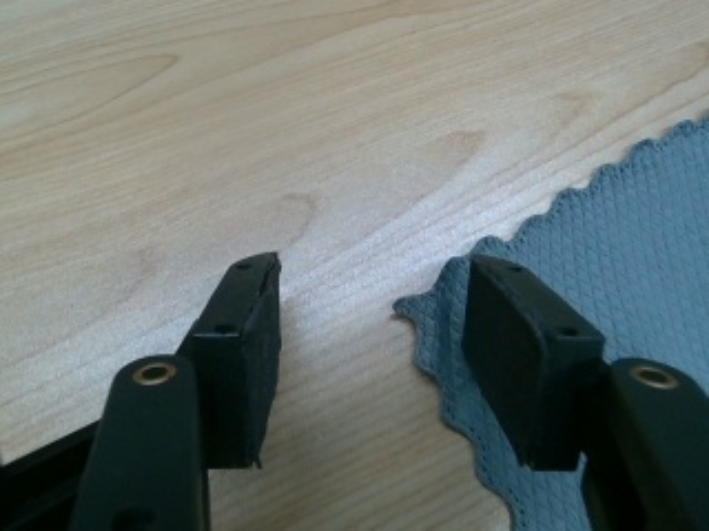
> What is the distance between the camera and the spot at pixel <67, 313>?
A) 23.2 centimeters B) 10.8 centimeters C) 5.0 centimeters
B
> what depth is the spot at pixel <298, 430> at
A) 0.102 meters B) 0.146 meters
A
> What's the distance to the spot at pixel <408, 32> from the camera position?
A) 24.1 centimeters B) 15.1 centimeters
B
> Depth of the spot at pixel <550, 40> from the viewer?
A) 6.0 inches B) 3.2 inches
A
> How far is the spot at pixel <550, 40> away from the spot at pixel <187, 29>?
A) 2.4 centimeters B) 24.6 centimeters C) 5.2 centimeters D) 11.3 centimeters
D
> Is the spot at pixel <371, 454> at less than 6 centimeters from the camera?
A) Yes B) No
B
